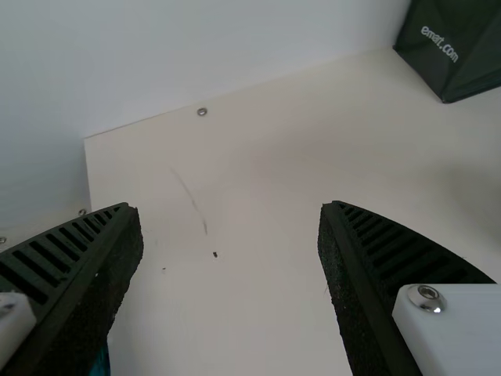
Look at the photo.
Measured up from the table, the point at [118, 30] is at 0.134 meters.
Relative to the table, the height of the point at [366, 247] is 0.242 meters.
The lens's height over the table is 0.333 meters.
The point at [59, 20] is 0.158 meters above the table.
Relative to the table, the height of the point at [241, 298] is 0.000 meters.
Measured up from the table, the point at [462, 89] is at 0.016 meters.
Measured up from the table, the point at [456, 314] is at 0.263 meters.
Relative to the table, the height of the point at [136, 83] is 0.064 meters.
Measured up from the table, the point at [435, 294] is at 0.260 meters.
